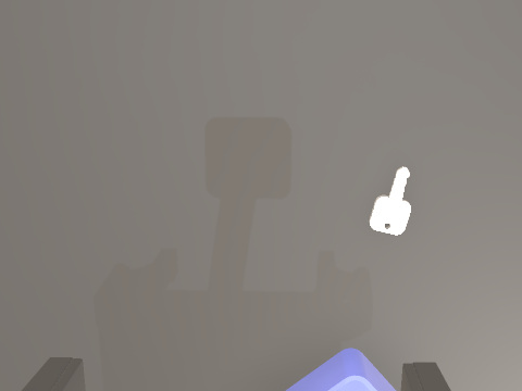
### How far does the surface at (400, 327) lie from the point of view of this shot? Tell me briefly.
37.6 centimetres or so.

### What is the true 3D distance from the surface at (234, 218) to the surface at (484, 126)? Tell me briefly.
Roughly 16.3 centimetres in a straight line.

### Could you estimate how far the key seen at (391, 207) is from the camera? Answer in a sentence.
It's 34.8 centimetres away.

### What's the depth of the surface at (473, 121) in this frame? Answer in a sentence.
The surface at (473, 121) sits about 33.4 centimetres away.

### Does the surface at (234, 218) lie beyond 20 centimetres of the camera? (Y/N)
Y.

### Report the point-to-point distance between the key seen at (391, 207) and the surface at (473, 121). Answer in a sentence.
The distance is about 7.0 centimetres.

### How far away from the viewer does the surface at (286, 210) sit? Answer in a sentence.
It's roughly 35.7 centimetres from the lens.

